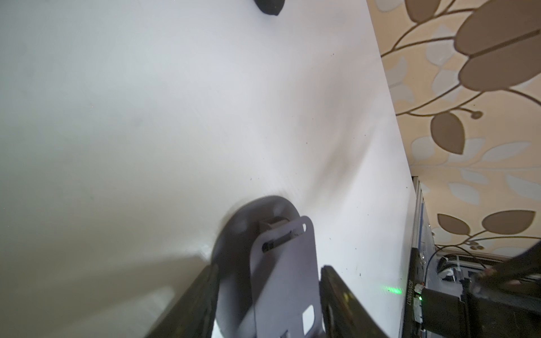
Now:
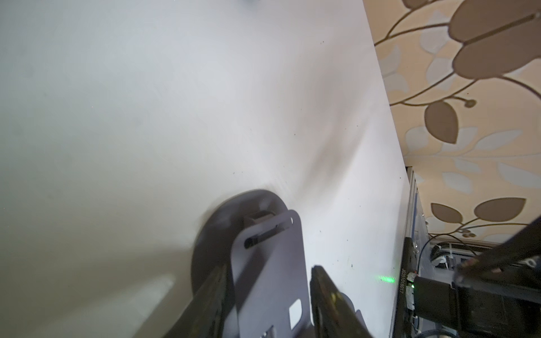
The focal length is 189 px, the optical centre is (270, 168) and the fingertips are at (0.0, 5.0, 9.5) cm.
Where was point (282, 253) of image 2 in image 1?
[294, 258]
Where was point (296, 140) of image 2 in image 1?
[307, 148]
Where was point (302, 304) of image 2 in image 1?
[314, 310]
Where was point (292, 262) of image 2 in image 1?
[304, 268]
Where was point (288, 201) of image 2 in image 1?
[299, 208]
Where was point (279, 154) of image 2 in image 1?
[292, 161]
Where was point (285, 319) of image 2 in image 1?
[298, 324]
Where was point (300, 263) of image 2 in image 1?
[312, 268]
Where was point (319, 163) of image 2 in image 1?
[328, 171]
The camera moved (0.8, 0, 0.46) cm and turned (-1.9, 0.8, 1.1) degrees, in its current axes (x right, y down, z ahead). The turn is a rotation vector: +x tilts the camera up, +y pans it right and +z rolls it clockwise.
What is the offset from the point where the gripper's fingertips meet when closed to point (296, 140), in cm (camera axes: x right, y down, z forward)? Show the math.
In image 1: (307, 148)
Lens distortion: small
Without the rotation = (307, 148) rotated by (1.9, -0.8, -1.1) degrees = (304, 141)
Shift in x = 304 - 296 = 8 px, too small to triangulate
Estimated depth ≈ 16.4 cm
Right of the camera = (x - centre x) · depth / focal length = (296 - 270) · 16.4 / 189 = 2.3 cm
Down from the camera = (y - centre y) · depth / focal length = (140 - 168) · 16.4 / 189 = -2.4 cm
From the fingertips = (right, down, depth) - fingertips = (2.3, -2.4, 16.4) - (0.0, 5.0, 9.5) = (2.3, -7.4, 6.9) cm
Is that point where the fingertips would close? no
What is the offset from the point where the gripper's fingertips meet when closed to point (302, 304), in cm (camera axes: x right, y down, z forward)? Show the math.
In image 1: (314, 310)
Lens distortion: small
Without the rotation = (314, 310) rotated by (1.9, -0.8, -1.1) degrees = (313, 299)
Shift in x = 313 - 302 = 11 px
Pixels from centre = 313 - 270 = 43 px
Depth = (focal length · move right - pixels from centre · move ahead) / shift = (189 · 0.8 - 43 · 0.46) / 11 = (151.2 - 19.78) / 11 = 131.42 / 11 = 11.9 cm
Right of the camera ≈ 2.0 cm
Down from the camera ≈ 8.0 cm
From the fingertips = (right, down, depth) - fingertips = (2.0, 8.0, 11.9) - (0.0, 5.0, 9.5) = (2.0, 3.0, 2.4) cm
Is that point where the fingertips would close? no
